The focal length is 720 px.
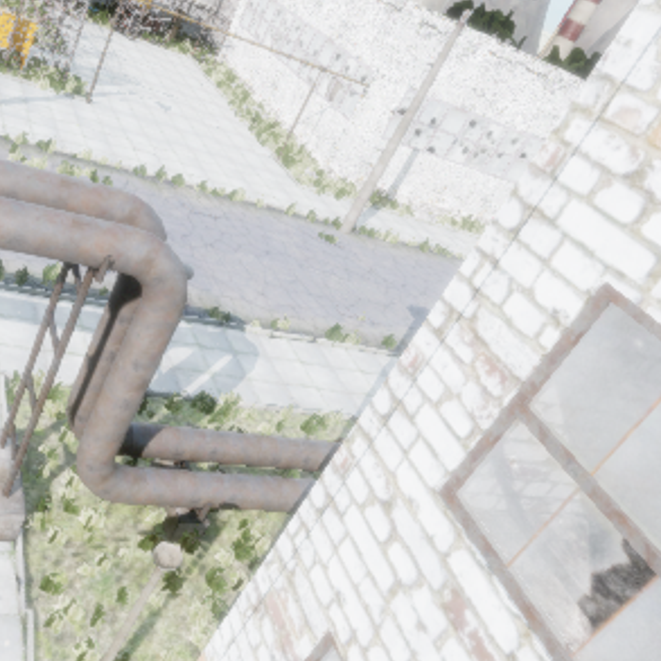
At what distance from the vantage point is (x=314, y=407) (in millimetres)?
17501

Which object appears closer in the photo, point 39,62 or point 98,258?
point 98,258

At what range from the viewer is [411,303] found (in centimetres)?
2635

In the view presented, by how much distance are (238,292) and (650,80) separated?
16082 mm

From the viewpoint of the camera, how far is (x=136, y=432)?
1174cm

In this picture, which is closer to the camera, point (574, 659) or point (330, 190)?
point (574, 659)

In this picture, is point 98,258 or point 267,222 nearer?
point 98,258

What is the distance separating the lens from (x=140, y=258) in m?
8.28

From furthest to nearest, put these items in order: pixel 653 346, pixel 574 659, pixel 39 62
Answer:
pixel 39 62, pixel 653 346, pixel 574 659

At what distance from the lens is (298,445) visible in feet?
45.2

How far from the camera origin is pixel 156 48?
4170cm

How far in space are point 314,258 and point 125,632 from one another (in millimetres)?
18697

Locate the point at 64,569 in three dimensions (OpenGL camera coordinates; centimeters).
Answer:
(-403, -358, -1044)

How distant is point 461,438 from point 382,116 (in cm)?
2921

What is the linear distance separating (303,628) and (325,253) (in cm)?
1998

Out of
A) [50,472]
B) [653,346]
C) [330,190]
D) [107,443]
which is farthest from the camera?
[330,190]

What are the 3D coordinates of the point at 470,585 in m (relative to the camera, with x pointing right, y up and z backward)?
(0.97, -1.89, -5.85)

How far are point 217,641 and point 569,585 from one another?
3.84 meters

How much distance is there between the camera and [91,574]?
10.5m

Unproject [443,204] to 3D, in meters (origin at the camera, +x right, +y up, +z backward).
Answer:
(5.31, 6.53, -38.24)

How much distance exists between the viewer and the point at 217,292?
20001 millimetres

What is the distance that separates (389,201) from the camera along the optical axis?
36263 mm

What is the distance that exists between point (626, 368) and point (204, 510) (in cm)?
674
